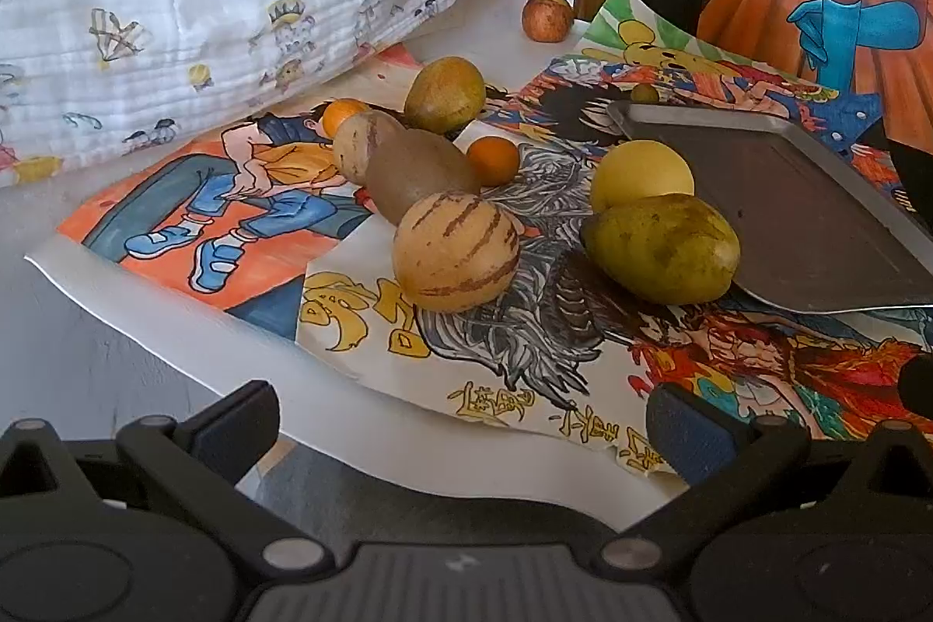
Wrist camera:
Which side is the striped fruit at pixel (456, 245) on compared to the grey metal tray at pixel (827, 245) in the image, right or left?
left

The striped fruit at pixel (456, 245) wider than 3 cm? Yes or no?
yes

